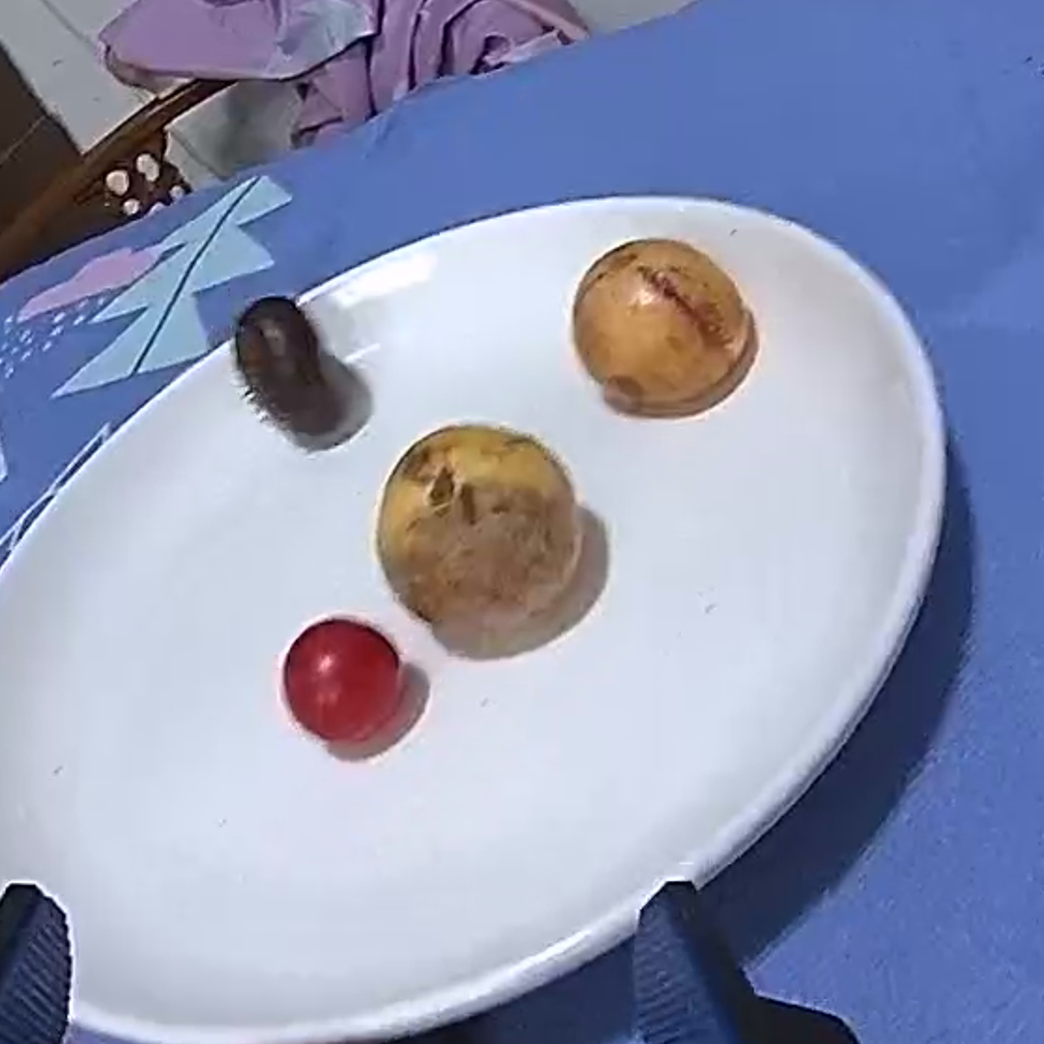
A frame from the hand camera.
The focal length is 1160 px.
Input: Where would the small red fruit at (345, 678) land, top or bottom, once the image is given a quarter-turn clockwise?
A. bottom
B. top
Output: B
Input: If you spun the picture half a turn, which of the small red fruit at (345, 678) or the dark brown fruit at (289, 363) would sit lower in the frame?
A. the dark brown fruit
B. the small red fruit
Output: A
